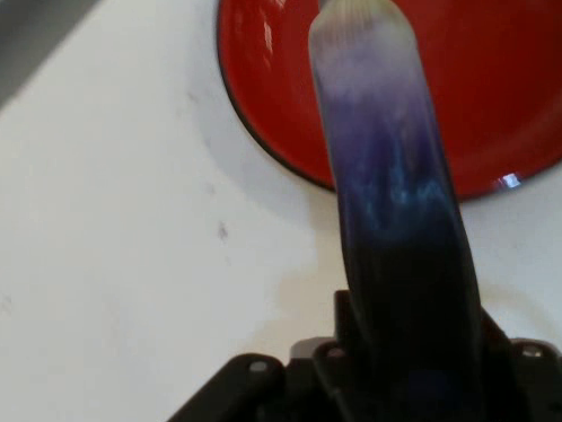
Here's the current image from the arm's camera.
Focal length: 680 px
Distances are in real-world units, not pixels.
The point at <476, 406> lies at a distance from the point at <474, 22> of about 0.31 m.
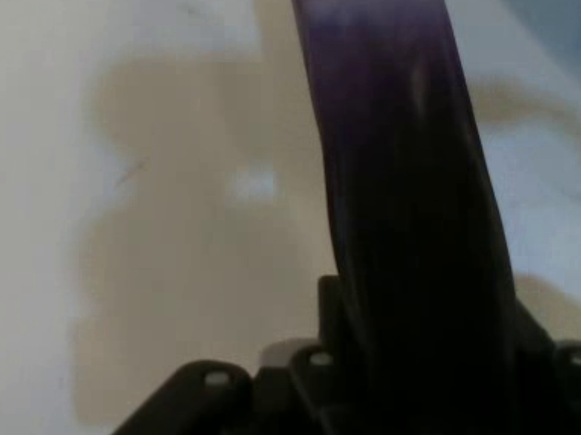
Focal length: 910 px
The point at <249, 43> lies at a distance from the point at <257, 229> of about 0.05 m.
